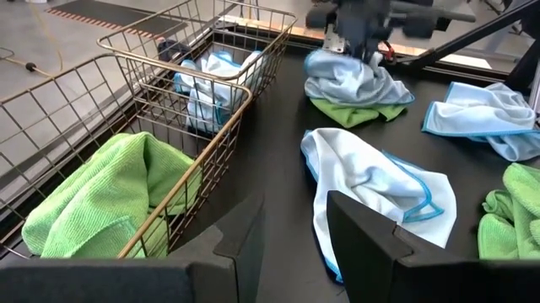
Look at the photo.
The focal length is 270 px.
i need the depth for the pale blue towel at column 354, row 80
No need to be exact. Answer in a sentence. The estimated depth of the pale blue towel at column 354, row 80 from the camera is 470 mm.
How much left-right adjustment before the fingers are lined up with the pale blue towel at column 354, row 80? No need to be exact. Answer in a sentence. The left-right offset of the pale blue towel at column 354, row 80 with respect to the end effector is 130 mm to the right.
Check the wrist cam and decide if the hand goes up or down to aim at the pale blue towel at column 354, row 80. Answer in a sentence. In my own camera frame, to point at the pale blue towel at column 354, row 80 I have to go up.
